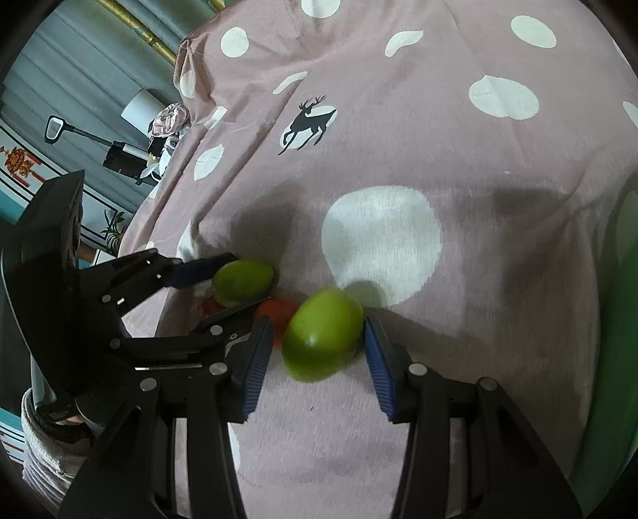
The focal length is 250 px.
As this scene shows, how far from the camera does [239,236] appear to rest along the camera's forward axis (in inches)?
7.05

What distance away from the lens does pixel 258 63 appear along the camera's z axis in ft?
1.107

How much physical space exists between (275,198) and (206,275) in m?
0.078

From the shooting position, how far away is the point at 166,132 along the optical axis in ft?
1.667

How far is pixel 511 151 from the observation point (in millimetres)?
112

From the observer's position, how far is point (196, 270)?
0.522ft

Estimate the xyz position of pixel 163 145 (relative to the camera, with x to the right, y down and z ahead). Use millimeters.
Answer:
(-447, -328, 531)

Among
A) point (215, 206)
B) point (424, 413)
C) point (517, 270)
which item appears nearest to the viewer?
point (424, 413)

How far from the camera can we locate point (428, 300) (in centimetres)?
11.4

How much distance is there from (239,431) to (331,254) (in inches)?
5.44

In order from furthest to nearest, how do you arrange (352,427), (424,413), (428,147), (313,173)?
(313,173) > (428,147) > (352,427) > (424,413)

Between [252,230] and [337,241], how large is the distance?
0.069 meters

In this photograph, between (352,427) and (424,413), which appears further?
(352,427)

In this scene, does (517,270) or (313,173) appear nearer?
(517,270)

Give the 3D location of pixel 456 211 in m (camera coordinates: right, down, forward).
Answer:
(0.064, -0.023, 0.101)

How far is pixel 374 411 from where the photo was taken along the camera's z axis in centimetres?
10.3

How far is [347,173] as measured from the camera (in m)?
0.169

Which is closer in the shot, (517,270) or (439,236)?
(517,270)

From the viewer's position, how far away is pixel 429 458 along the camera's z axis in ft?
0.125

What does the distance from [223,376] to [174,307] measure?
15.0 centimetres

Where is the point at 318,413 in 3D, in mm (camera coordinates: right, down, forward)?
(-1, 85, 117)

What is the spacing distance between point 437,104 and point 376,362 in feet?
0.651

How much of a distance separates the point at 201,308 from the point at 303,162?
145 mm
